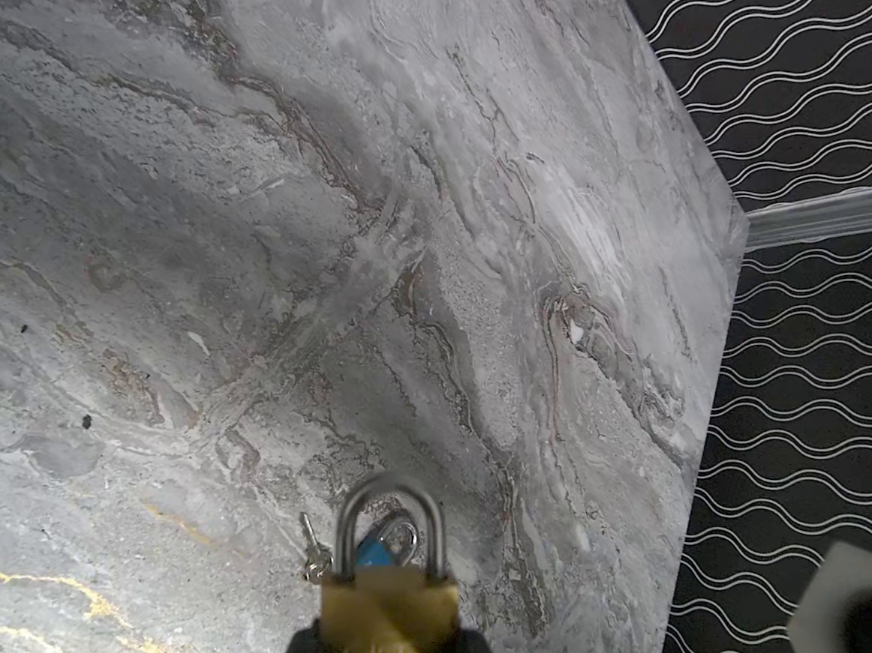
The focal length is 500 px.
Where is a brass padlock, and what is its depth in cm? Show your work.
Pixel: (387, 609)
Edge pixels: (321, 601), (458, 611)
Apparent size = √((458 − 321)² + (611 − 601)²) = 137 px
Actual size ≈ 2.4 cm
Distance from the camera = focal length × actual size / apparent size = 500 × 2.4 / 137 = 8.8 cm
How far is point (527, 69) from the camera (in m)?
0.410
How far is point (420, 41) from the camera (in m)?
0.345
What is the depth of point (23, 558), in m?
0.220
